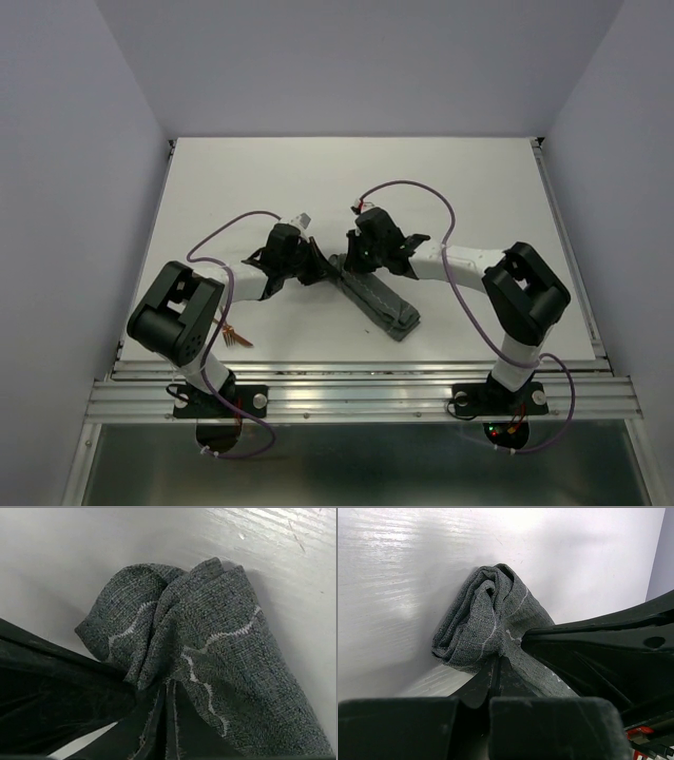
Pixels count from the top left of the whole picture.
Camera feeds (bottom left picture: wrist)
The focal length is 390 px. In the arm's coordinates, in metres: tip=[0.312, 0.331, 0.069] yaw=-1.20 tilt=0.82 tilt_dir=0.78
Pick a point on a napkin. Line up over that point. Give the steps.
Napkin: at (228, 648)
Going straight down, the gripper lands at: (203, 670)
Gap right in the picture ≈ 0.020 m
Gap up in the picture ≈ 0.016 m
Picture right, in the arm's axes = (cos(yaw), sin(yaw)) = (cos(-1.20), sin(-1.20)) = (0.362, -0.932)
Picture up, in the arm's axes = (-sin(yaw), cos(yaw)) = (0.932, 0.362)
Move = gap right × picture right + gap up × picture up = 0.020 × (0.362, -0.932) + 0.016 × (0.932, 0.362) = (0.022, -0.013) m
New position = tip + move = (0.312, 0.331) + (0.022, -0.013) = (0.334, 0.318) m
Length of the move = √(0.022² + (-0.013)²) = 0.026 m
Lined up already (within 0.02 m)? 0.026 ≥ 0.02, so no
